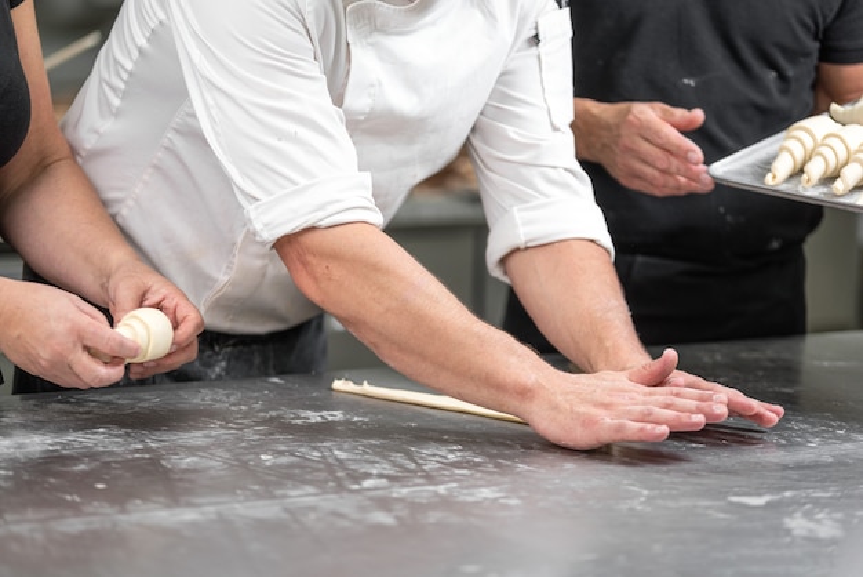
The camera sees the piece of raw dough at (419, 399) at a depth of 2.073 meters.
